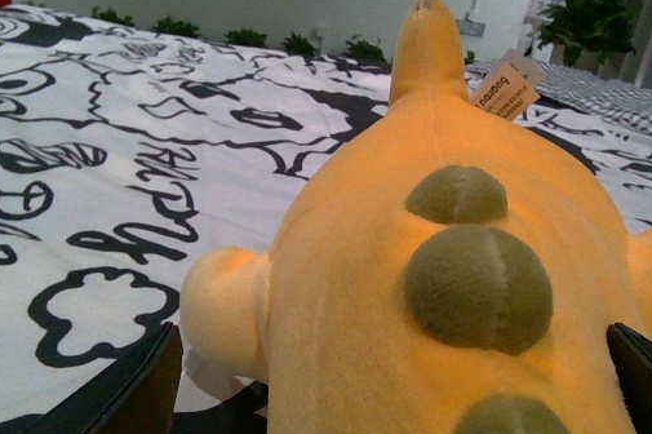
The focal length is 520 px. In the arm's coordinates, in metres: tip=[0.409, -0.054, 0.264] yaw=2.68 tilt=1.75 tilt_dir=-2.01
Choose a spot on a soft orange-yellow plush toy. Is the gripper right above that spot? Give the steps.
Soft orange-yellow plush toy: pixel (346, 351)
Going straight down, the gripper lands at: (386, 343)
Offset right in the picture ~ -0.009 m
Offset up in the picture ~ -0.012 m
Picture right, in the arm's axes = (cos(yaw), sin(yaw)) = (cos(2.68), sin(2.68)) = (-0.895, 0.445)
Picture up, in the arm's axes = (-sin(yaw), cos(yaw)) = (-0.445, -0.895)
Move = offset right * picture right + offset up * picture up = -0.009 * (-0.895, 0.445) + (-0.012) * (-0.445, -0.895) = (0.013, 0.007) m
Target = tip + move = (0.409, -0.054) + (0.013, 0.007) = (0.422, -0.047) m
Length of the move = sqrt(0.013**2 + 0.007**2) = 0.015 m
Lined up (within 0.02 m)? 0.015 < 0.02, so yes
